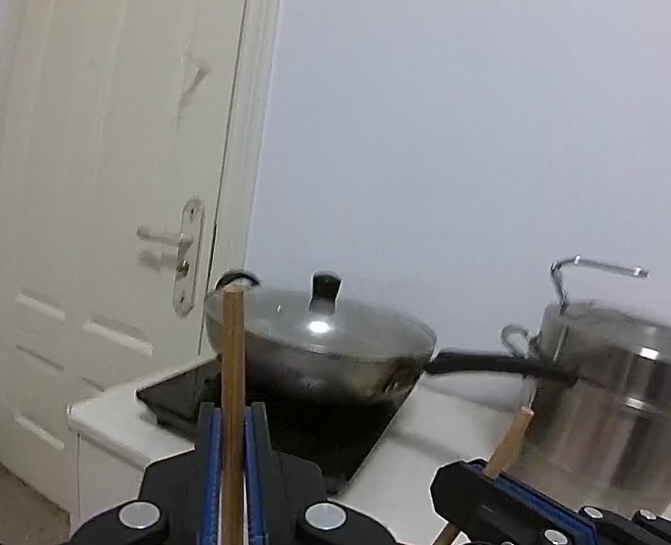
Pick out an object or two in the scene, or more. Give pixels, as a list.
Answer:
- chopstick (230,360)

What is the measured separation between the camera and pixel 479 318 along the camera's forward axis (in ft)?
2.810

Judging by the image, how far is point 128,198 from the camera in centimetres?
108.5

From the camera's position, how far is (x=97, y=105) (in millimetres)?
1103

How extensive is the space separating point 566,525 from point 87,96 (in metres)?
1.313

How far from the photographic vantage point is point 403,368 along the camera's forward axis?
570 mm

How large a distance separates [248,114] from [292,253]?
0.954 ft

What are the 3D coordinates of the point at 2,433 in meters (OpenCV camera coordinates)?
(-1.106, 0.552, 1.366)

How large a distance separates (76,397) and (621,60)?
1491 millimetres

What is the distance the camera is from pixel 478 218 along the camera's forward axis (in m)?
0.846

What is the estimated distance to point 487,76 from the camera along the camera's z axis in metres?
0.816

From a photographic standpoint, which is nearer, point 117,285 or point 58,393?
point 117,285

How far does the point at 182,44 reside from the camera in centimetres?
100.2

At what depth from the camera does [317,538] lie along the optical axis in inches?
2.83

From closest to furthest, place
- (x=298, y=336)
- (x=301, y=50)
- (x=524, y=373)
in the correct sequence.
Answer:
(x=524, y=373) → (x=298, y=336) → (x=301, y=50)

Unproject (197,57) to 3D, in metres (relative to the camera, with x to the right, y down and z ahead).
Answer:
(-0.281, -0.471, 0.993)

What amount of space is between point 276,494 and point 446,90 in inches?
34.07
